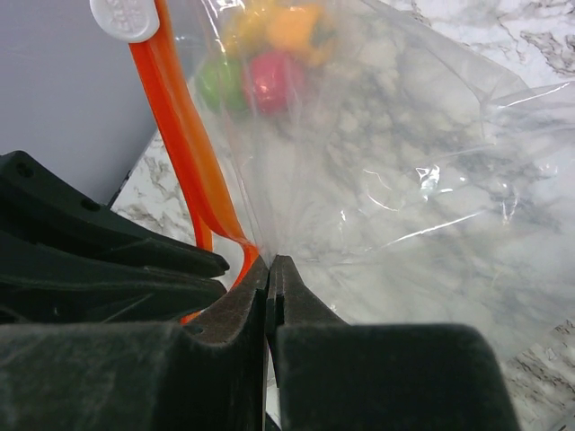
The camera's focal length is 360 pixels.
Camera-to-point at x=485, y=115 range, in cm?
Roughly 38.7 cm

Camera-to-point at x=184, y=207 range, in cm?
Roughly 55.5 cm

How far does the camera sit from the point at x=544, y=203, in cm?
Roughly 35.2 cm

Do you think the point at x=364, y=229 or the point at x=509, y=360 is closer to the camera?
The point at x=509, y=360

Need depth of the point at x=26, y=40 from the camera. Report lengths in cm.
Roughly 43.6 cm

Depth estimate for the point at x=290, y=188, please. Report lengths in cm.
Roughly 47.9 cm

